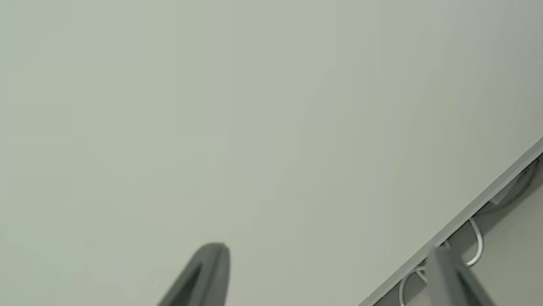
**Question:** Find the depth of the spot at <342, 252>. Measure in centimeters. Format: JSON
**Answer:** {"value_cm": 81.7}

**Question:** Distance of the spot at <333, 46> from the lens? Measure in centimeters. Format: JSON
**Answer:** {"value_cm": 68.9}

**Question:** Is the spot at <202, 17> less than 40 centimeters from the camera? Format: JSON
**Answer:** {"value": false}

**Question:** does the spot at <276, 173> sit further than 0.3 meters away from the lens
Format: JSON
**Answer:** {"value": true}

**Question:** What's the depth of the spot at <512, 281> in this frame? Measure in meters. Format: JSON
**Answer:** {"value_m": 0.696}

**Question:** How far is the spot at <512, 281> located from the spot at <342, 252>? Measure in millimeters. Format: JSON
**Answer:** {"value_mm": 271}

